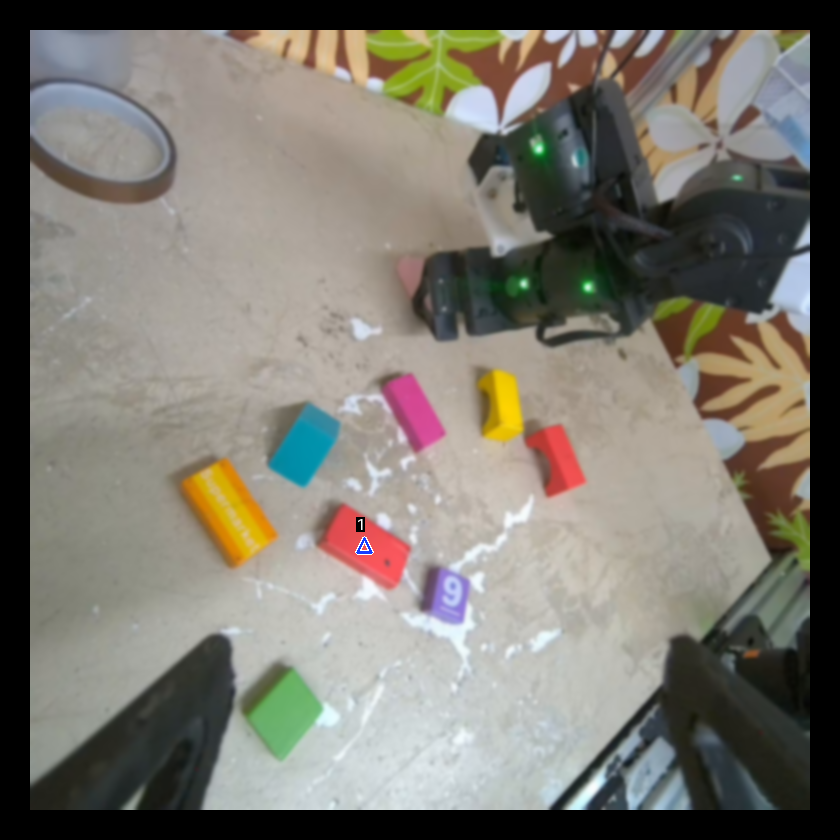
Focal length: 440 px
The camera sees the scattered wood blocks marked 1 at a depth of 30.1 cm.
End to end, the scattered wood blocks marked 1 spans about 6.1 cm.
